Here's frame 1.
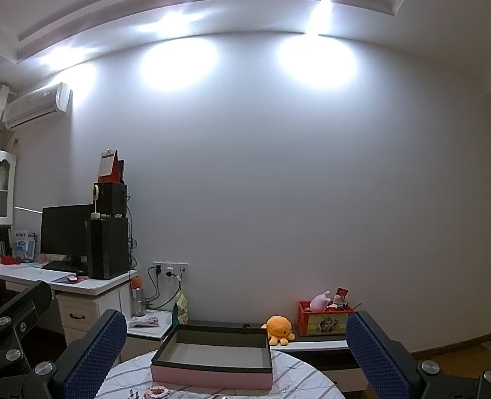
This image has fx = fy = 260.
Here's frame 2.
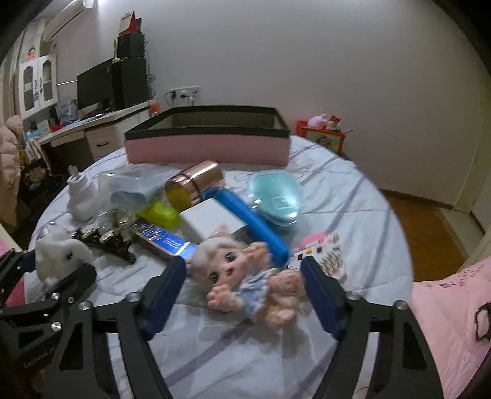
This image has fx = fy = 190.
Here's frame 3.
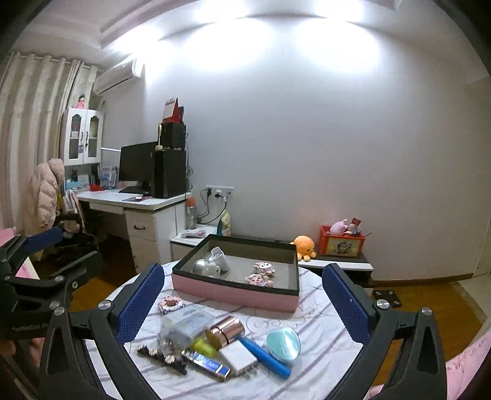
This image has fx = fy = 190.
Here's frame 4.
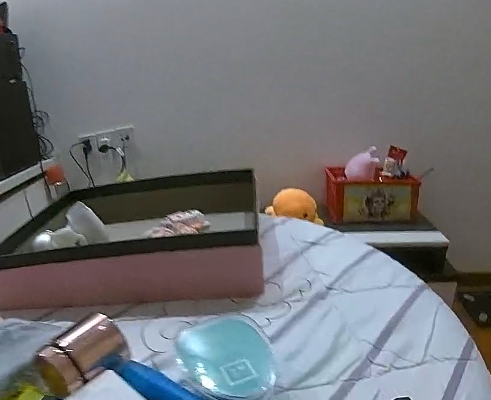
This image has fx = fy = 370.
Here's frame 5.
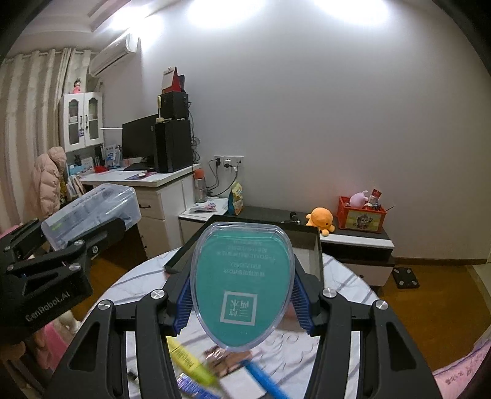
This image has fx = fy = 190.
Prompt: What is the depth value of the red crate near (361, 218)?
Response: Approximately 3.4 feet

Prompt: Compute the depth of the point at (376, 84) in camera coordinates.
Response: Approximately 2.7 feet

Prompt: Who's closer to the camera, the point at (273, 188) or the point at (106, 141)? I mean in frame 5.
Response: The point at (273, 188)

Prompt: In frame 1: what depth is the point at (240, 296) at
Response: Approximately 5.3 feet

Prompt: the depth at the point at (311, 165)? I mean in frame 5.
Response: Approximately 4.0 feet

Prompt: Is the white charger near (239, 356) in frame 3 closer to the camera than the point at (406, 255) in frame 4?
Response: Yes

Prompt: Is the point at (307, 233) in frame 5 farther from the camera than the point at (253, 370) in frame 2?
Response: Yes

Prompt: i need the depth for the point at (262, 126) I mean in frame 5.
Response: Approximately 4.0 feet

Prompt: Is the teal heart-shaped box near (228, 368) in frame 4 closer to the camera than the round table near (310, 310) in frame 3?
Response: Yes

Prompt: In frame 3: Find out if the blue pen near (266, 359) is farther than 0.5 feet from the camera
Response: Yes

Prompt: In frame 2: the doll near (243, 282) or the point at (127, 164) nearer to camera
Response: The doll near (243, 282)

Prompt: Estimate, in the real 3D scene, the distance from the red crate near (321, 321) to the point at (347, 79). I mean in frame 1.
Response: Approximately 5.5 feet

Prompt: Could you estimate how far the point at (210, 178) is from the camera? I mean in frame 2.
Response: Approximately 0.6 feet

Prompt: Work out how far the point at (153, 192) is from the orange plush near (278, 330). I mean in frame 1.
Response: Approximately 3.8 feet

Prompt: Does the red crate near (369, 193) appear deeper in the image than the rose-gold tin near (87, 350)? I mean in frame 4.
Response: Yes

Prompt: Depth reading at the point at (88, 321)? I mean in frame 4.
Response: Approximately 0.7 feet

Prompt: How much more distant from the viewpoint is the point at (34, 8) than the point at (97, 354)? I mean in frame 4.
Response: Approximately 3.4 feet

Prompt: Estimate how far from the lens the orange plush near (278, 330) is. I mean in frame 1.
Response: Approximately 4.2 feet

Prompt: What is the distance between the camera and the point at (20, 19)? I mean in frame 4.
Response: Approximately 4.1 feet

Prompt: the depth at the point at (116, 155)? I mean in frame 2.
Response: Approximately 1.1 feet

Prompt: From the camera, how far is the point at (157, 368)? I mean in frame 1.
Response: Approximately 1.6 feet

